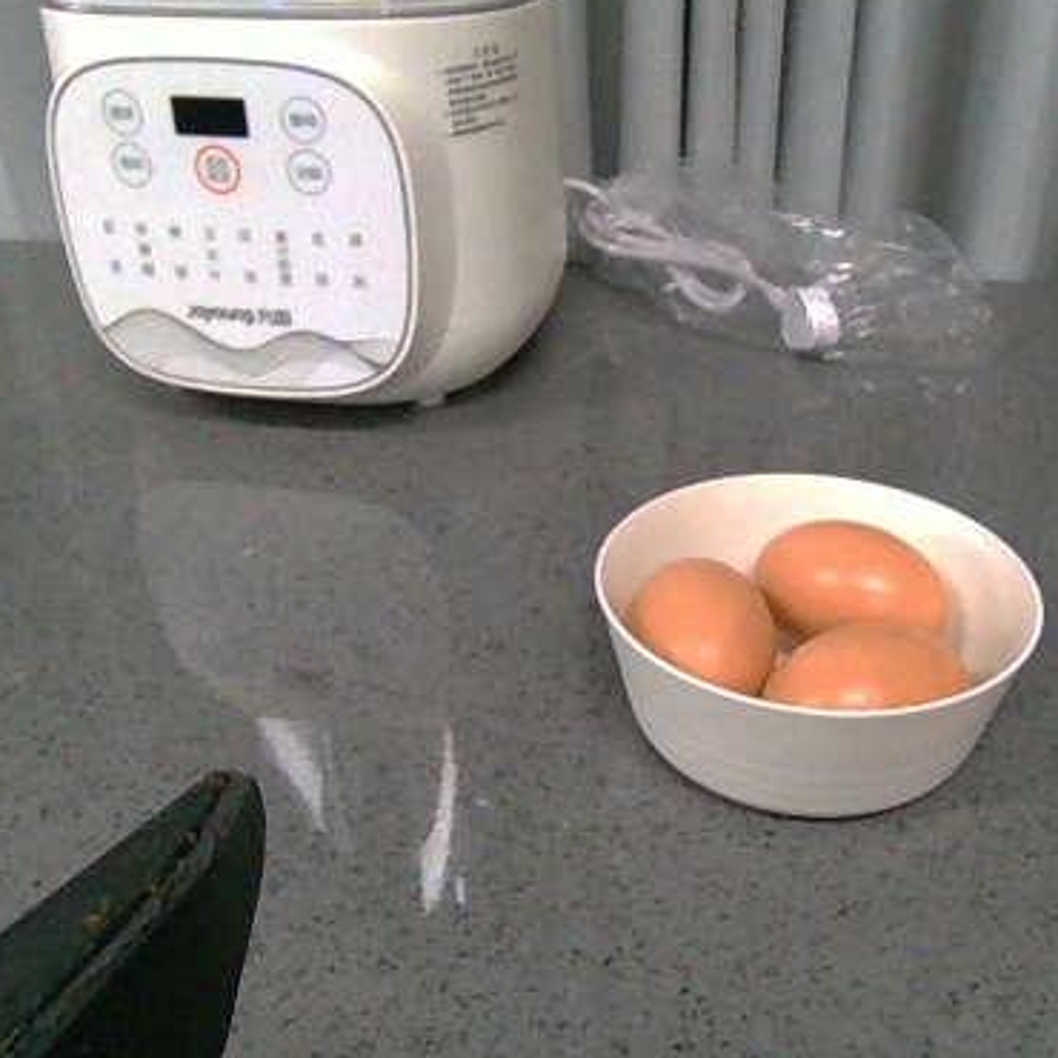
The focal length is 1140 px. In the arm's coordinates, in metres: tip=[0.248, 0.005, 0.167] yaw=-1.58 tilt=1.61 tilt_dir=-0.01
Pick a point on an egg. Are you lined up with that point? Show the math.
Egg: at (696, 613)
Where the gripper would land if lowered straight down: below the image
Offset right in the image ≈ 0.011 m
Offset up in the image ≈ 0.182 m
Image right, in the arm's axes = (cos(yaw), sin(yaw)) = (cos(-1.58), sin(-1.58)) = (-0.009, -1.000)
Image up, in the arm's axes = (-sin(yaw), cos(yaw)) = (1.000, -0.009)
Move = offset right × image right + offset up × image up = 0.011 × (-0.009, -1.000) + 0.182 × (1.000, -0.009) = (0.182, -0.013) m
Goal = tip + move = (0.248, 0.005) + (0.182, -0.013) = (0.430, -0.008) m
Length of the move = √(0.182² + (-0.013)²) = 0.182 m
Lined up (within 0.02 m)? 0.182 ≥ 0.02, so no
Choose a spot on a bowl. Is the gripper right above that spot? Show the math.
Bowl: at (790, 762)
Where the gripper would land if lowered straight down: below the image
Offset right in the image ≈ 0.032 m
Offset up in the image ≈ 0.141 m
Image right, in the arm's axes = (cos(yaw), sin(yaw)) = (cos(-1.58), sin(-1.58)) = (-0.009, -1.000)
Image up, in the arm's axes = (-sin(yaw), cos(yaw)) = (1.000, -0.009)
Move = offset right × image right + offset up × image up = 0.032 × (-0.009, -1.000) + 0.141 × (1.000, -0.009) = (0.141, -0.033) m
Goal = tip + move = (0.248, 0.005) + (0.141, -0.033) = (0.389, -0.028) m
Length of the move = √(0.141² + (-0.033)²) = 0.145 m
Lined up (within 0.02 m)? 0.145 ≥ 0.02, so no
